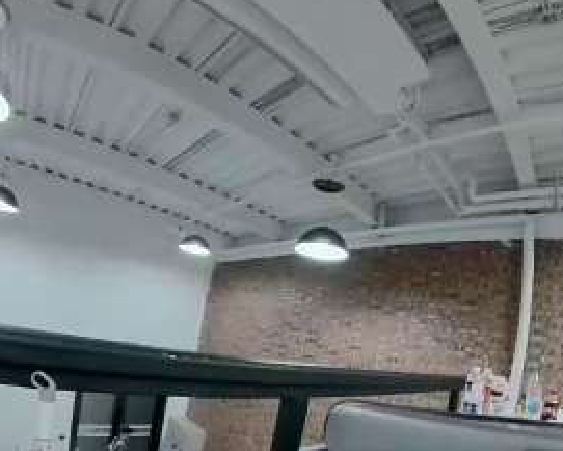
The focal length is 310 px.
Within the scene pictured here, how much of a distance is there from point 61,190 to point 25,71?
2666 mm

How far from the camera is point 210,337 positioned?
583.1cm

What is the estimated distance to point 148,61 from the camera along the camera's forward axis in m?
2.218

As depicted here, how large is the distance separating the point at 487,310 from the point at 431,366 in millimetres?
825

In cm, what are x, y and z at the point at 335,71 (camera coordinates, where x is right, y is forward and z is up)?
(34.3, 197.3, 95.8)

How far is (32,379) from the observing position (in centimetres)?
29.7

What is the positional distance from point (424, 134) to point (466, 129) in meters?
0.504

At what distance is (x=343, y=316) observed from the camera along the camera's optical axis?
402.7cm

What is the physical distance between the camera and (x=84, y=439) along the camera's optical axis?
3.967m

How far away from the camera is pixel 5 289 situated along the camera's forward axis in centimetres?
360.8

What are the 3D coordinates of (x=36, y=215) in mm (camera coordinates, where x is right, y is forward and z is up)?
(-3836, 4183, 377)

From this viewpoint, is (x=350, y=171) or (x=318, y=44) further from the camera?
(x=350, y=171)

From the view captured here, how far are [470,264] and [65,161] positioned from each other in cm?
543.1

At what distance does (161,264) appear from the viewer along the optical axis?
5.636 m

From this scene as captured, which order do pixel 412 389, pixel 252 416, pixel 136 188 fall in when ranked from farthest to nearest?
pixel 136 188
pixel 252 416
pixel 412 389

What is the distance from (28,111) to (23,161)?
1.626 metres

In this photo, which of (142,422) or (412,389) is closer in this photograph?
(412,389)

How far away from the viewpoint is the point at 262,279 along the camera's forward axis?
544.8 cm

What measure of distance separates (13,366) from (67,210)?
5326 mm

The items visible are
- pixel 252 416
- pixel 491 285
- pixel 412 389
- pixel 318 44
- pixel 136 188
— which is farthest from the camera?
pixel 136 188

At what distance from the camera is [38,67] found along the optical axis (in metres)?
2.350

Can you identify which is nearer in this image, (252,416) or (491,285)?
(491,285)

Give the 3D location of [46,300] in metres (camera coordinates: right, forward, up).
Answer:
(-3.700, 4.025, -1.006)
